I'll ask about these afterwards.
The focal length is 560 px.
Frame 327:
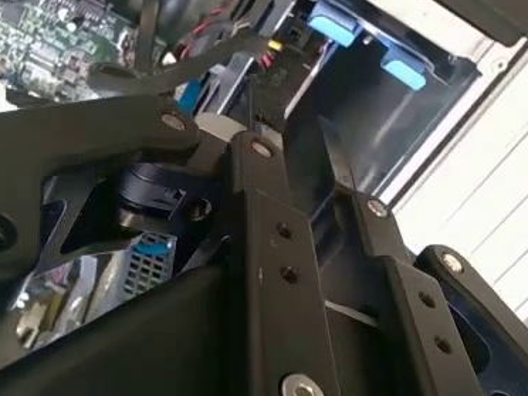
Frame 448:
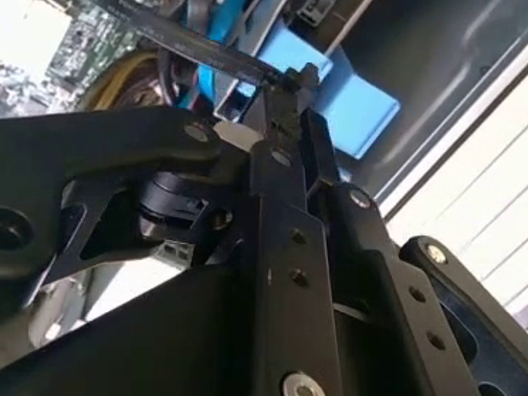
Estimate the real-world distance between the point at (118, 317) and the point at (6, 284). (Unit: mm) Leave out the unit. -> 14
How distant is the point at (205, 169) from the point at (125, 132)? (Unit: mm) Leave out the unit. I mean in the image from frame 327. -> 18
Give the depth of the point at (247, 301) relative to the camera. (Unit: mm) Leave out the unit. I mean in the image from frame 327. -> 76
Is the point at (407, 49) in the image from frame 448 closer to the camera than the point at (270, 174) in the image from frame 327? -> nope
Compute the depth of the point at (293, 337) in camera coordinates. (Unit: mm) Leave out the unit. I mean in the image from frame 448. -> 73
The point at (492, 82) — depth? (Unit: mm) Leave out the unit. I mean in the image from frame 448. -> 179
